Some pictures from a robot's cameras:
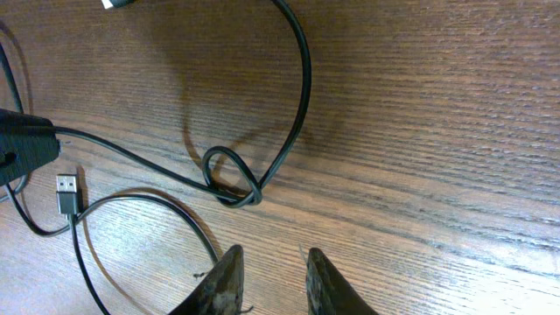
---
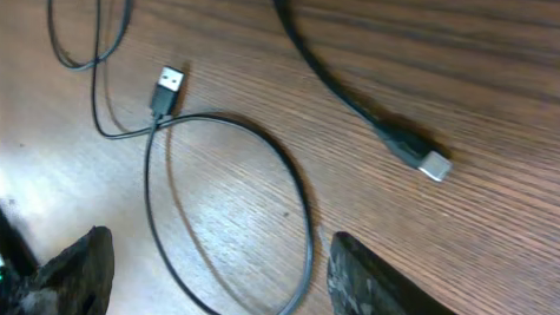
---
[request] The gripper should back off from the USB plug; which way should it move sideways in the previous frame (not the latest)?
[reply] right
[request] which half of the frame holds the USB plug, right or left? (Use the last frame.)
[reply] left
